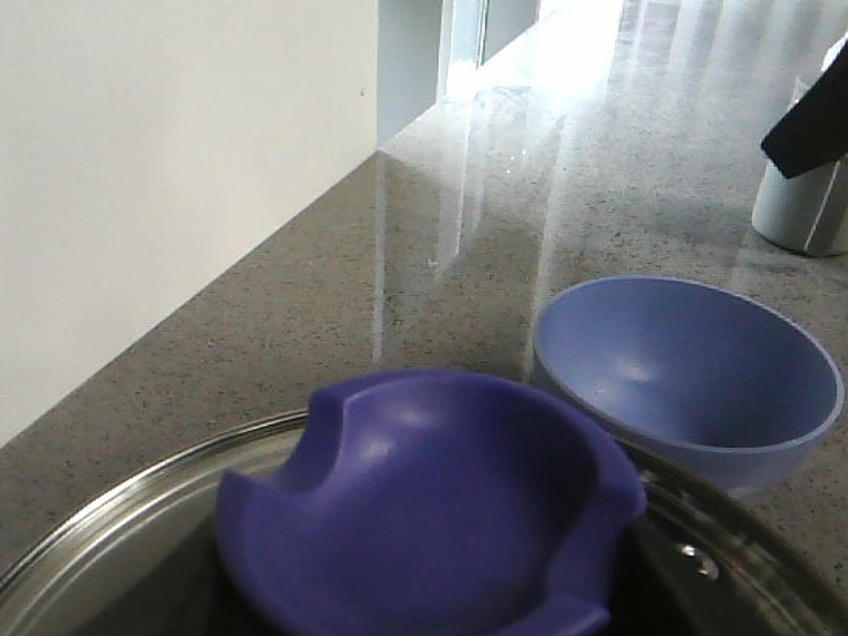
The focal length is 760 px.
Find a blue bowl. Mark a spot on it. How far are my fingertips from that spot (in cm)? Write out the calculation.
Where the fingertips would meet: pixel (429, 556), depth ≈ 11.6 cm
Blue bowl: pixel (697, 374), depth ≈ 44.3 cm
Ahead = object depth - fingertip depth = 44.3 - 11.6 = 32.7 cm
Right of the fingertips ≈ 15.4 cm
Down from the fingertips ≈ -1.3 cm
Distance = √(ahead² + right² + down²) = √(32.7² + 15.4² + (-1.3)²) = 36.2 cm
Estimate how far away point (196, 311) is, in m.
0.502
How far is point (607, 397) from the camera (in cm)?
43.1
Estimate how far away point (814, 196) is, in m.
0.598
